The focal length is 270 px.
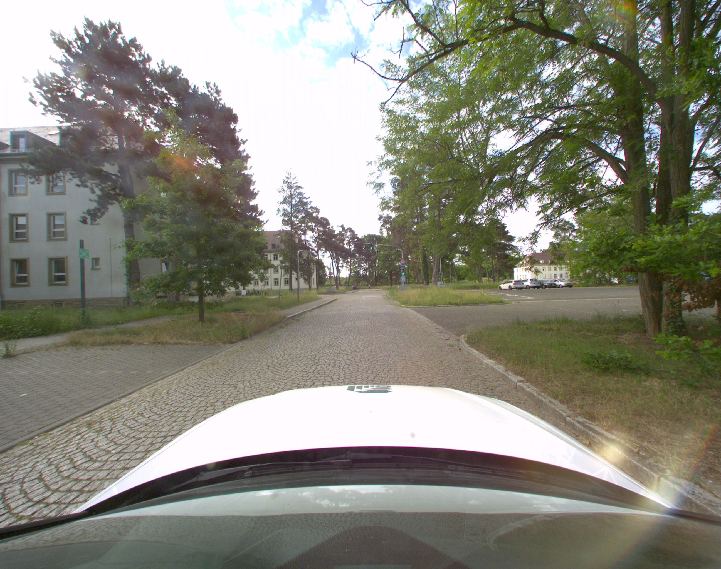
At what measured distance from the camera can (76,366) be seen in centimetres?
582

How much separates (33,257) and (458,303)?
3207 cm

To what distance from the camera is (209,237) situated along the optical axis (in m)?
10.6

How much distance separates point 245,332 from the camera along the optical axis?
8794mm

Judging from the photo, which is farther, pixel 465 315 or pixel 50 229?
pixel 50 229

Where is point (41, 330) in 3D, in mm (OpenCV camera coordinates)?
(-11236, 1635, 9359)

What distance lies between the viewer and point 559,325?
7.11 meters

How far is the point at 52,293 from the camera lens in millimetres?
20866

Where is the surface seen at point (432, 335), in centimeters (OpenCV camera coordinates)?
(196, 153, 790)

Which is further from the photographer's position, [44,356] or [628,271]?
[44,356]

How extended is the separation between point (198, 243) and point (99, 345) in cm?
462

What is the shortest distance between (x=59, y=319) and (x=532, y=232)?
16766 mm

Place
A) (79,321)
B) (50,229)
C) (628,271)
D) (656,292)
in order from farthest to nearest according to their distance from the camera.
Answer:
(50,229) > (79,321) > (628,271) > (656,292)

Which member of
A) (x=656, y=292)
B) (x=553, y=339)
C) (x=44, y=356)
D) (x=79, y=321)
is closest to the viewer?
(x=656, y=292)

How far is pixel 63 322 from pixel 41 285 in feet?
56.7

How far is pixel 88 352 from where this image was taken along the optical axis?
7026mm

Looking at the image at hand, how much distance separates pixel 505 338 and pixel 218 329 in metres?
8.22

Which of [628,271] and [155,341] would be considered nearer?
[628,271]

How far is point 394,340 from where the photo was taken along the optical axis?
718cm

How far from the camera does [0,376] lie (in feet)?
17.1

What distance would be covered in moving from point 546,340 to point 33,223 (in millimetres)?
33745

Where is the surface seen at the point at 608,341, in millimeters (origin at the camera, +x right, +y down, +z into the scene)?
(4704, 1125, 5215)

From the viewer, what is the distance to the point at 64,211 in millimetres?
20917
